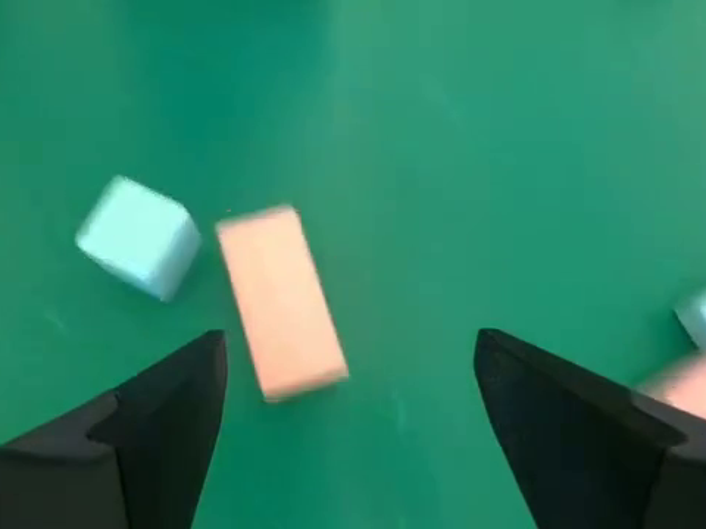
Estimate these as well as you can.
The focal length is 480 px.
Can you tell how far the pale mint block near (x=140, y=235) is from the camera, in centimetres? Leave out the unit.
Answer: 17.2
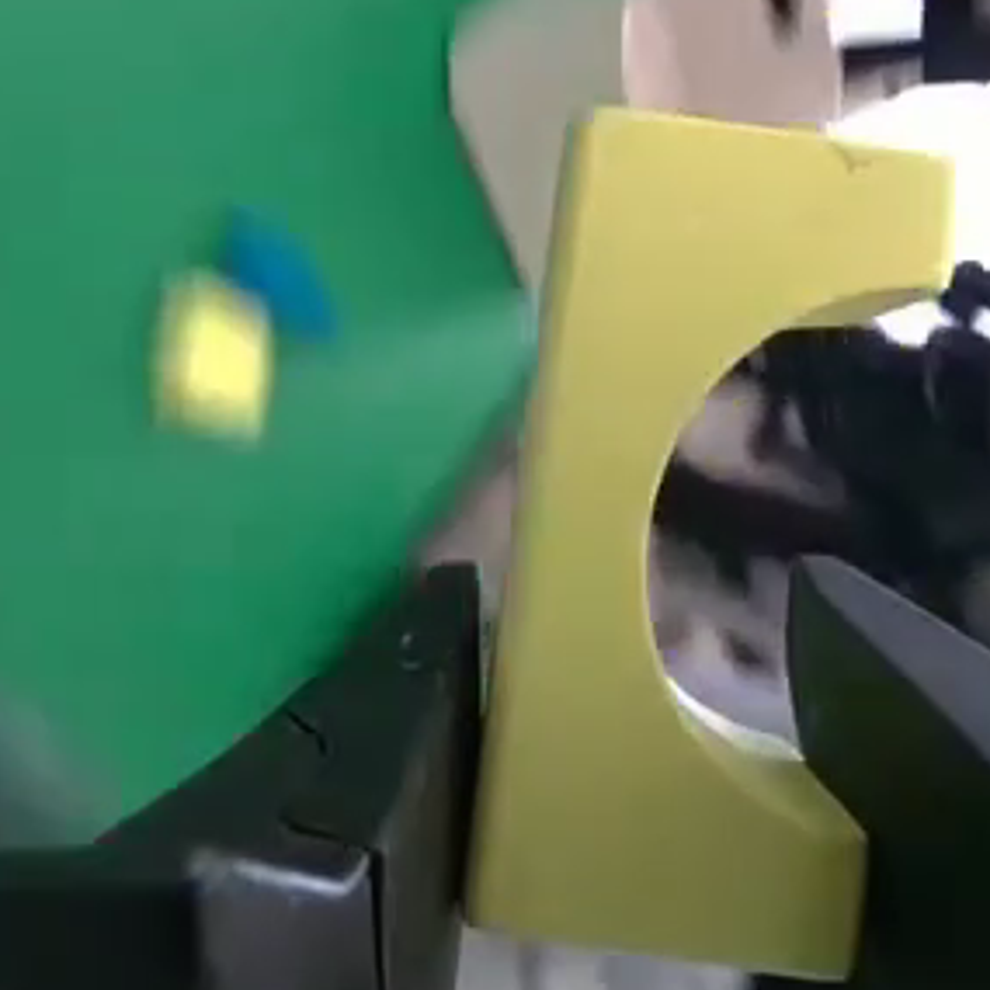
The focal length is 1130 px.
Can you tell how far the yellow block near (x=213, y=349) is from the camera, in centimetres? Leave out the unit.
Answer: 33.0
